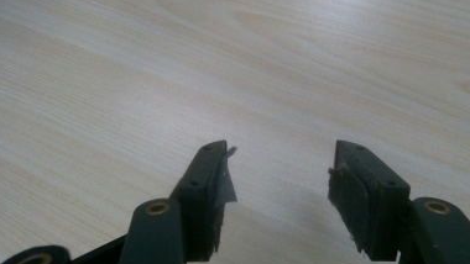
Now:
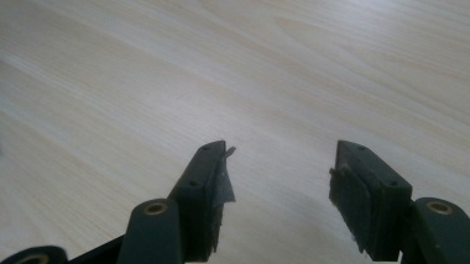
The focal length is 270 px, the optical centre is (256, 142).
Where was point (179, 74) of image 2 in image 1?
[136, 76]
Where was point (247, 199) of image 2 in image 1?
hidden
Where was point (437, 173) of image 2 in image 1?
[405, 159]
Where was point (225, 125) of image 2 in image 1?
[186, 125]
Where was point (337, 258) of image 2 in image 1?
[307, 255]
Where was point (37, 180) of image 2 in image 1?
out of view
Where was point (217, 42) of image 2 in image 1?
[175, 40]
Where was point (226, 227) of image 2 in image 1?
hidden
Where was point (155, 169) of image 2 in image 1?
[113, 177]
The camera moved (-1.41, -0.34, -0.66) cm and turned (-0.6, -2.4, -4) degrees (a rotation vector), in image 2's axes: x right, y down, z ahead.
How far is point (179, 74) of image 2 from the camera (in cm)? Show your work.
Match in image 1: (136, 76)
Lens distortion: small
With the camera's turn undone = (136, 76) rotated by (0.6, 2.4, 4) degrees = (154, 66)
Parallax in x = 154 − 179 = -25 px
Pixels from centre = 154 − 256 = -102 px
Depth = (focal length × move right − pixels from centre × move ahead) ÷ parallax = (270 × (-1.41) − (-102) × (-0.66)) ÷ (-25) = (-380.7 − 67.32) ÷ (-25) = -448.02 ÷ (-25) = 17.9 cm
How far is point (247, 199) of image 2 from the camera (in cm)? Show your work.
Match in image 1: hidden, so can't triangulate
Estimated depth ≈ 14.5 cm
